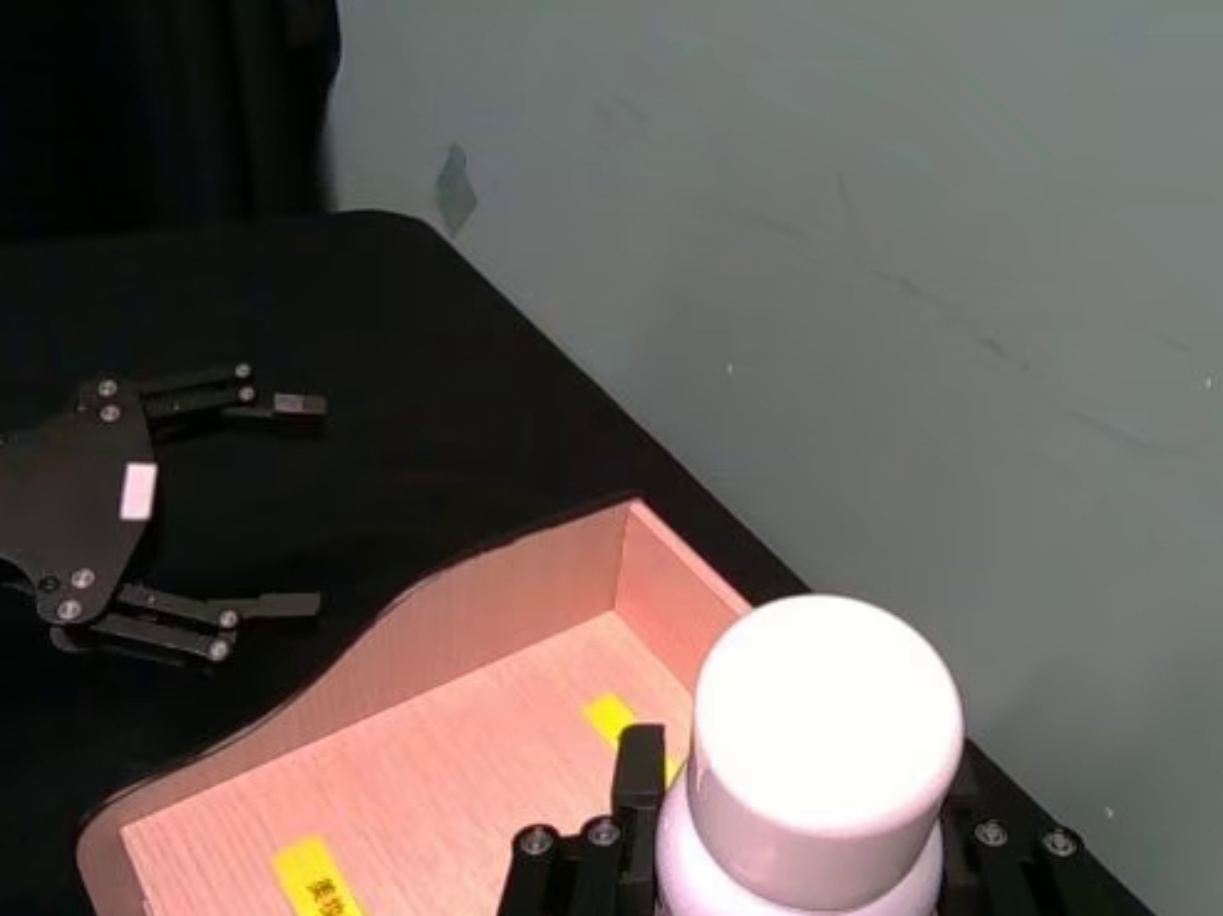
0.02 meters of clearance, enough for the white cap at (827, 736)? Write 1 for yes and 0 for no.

0

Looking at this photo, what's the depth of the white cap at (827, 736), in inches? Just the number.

4.6

